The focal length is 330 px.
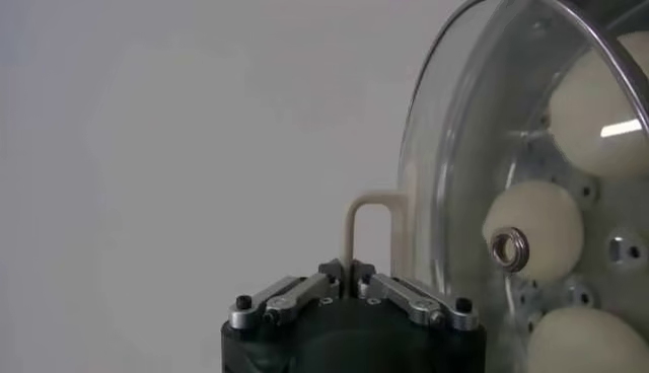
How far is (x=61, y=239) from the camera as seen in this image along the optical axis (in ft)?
1.821

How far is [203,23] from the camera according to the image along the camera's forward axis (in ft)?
1.771

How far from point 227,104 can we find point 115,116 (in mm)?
191

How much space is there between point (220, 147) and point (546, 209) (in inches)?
17.91

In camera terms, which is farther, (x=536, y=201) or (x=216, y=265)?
(x=216, y=265)

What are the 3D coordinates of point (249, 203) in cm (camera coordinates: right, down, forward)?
(-12.3, 2.5, 53.8)

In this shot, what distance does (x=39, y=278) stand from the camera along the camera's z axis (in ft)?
1.827

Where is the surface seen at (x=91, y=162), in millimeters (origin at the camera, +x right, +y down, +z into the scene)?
(-391, -42, 551)

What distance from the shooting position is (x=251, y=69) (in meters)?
0.537

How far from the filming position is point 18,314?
55.6 cm

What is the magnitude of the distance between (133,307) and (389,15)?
63.9cm

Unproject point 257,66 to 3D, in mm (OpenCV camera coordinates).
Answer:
(-111, -196, 537)

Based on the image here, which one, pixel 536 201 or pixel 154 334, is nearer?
pixel 536 201

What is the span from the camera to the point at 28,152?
556mm

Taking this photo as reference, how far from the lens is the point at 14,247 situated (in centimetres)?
55.9

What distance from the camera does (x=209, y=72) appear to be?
1.771 ft

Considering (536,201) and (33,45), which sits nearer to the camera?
(536,201)

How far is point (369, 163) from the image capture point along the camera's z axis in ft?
1.767

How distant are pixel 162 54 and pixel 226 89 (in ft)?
0.399

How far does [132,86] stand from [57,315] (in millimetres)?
403

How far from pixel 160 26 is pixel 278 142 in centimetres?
27.3
